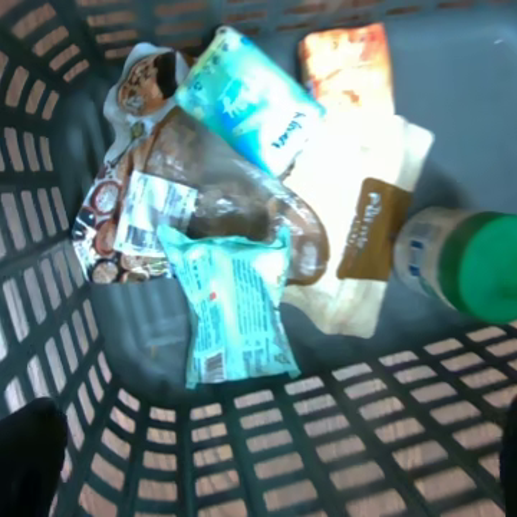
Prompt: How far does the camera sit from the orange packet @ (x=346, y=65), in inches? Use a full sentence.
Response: Relative to the camera, the orange packet @ (x=346, y=65) sits at a depth of 11.4in.

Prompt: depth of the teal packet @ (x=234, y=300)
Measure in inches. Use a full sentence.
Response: In this image, the depth of the teal packet @ (x=234, y=300) is roughly 11.0in.

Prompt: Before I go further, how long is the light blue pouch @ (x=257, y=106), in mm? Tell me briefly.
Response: At its longest, the light blue pouch @ (x=257, y=106) measures roughly 75mm.

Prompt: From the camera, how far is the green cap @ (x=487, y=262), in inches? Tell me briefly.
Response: The depth of the green cap @ (x=487, y=262) is 10.6in.

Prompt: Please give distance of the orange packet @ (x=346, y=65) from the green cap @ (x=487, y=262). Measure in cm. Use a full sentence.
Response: In the real scene, the orange packet @ (x=346, y=65) and the green cap @ (x=487, y=262) are separated by 14.7cm, point to point.

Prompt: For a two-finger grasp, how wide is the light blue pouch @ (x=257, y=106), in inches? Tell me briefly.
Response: The true width of the light blue pouch @ (x=257, y=106) is 1.9in.

